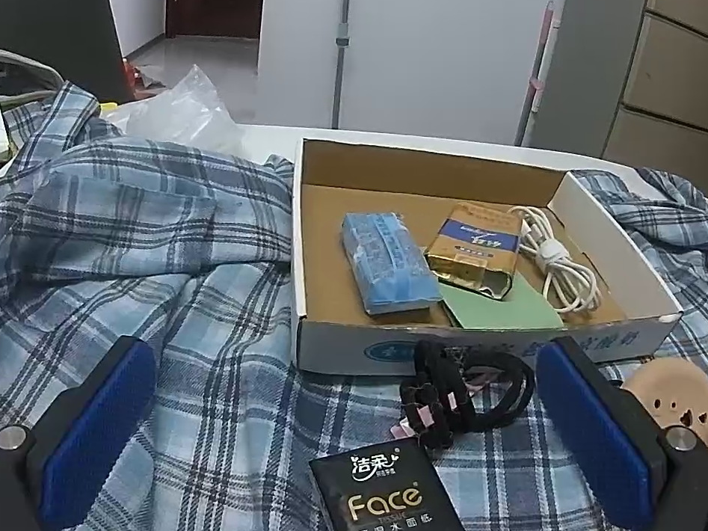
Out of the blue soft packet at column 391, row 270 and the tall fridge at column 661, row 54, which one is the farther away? tall fridge
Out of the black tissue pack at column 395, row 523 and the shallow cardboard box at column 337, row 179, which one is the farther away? shallow cardboard box
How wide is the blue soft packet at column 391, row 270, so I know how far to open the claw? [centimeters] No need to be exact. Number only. 4
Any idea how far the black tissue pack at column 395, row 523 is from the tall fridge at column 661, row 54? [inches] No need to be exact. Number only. 45
